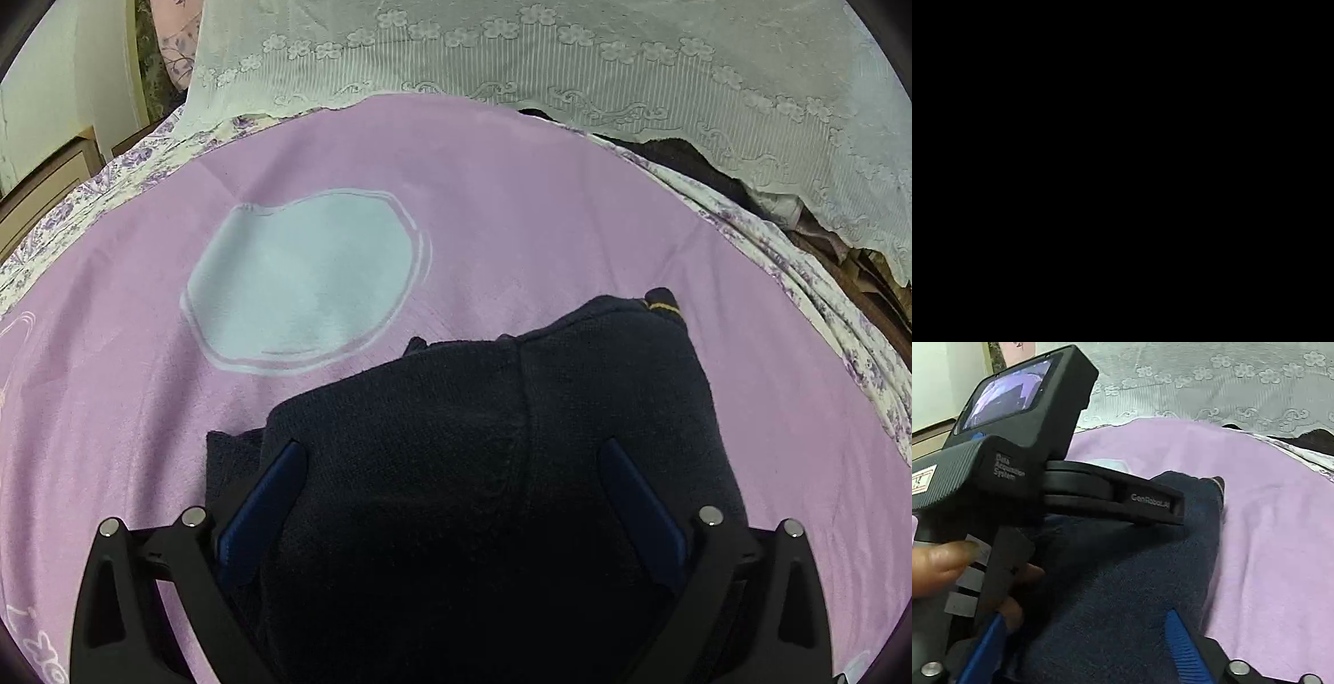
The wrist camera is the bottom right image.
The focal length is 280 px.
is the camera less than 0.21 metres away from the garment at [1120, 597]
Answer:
Yes.
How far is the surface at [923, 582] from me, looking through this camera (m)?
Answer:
Roughly 0.08 metres from the viewpoint.
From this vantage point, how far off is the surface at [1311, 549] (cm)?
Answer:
About 22 centimetres from the camera.
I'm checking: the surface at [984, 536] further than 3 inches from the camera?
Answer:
Yes.
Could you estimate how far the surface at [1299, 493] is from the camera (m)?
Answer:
It's 0.32 metres away.
